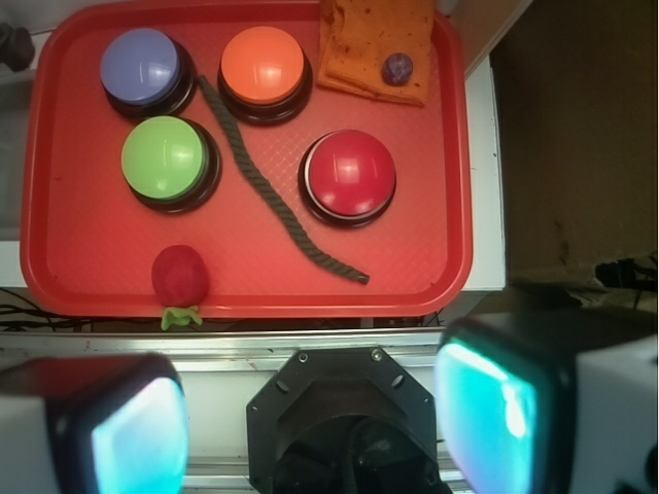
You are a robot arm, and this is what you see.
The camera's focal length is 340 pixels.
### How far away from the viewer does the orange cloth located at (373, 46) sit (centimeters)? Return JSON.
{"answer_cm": 29.9}

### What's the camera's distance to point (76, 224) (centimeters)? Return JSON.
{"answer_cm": 29.8}

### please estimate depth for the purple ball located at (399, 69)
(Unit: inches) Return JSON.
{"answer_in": 11.4}

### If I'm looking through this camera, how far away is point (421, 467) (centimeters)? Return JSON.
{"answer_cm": 19.2}

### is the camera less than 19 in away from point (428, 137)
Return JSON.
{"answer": true}

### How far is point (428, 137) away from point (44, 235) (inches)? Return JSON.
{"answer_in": 14.4}

